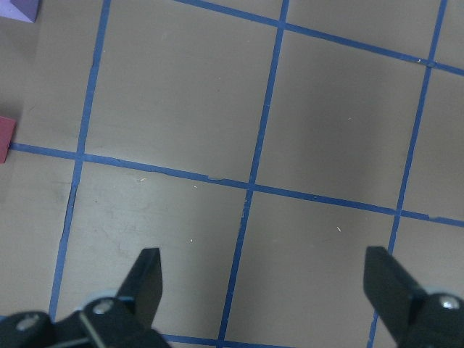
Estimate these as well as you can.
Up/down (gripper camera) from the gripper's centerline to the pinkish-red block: up
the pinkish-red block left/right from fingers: left by 30.7 centimetres
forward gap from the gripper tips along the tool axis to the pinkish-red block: 27.3 centimetres
